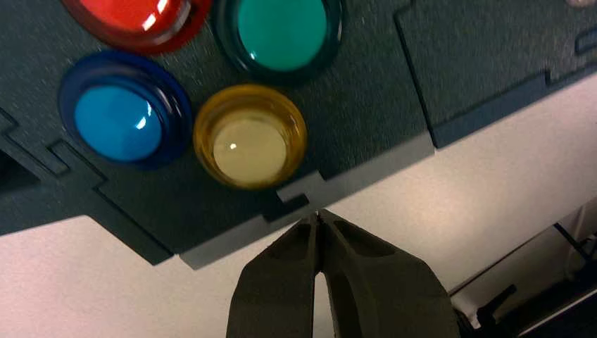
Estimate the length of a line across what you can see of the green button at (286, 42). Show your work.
Physical span ≈ 3.2 cm
Opposite edges: (217, 42), (339, 42)
Span in the image = 339 − 217 = 122 px
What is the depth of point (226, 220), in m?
0.11
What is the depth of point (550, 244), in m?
0.38
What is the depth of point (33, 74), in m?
0.08
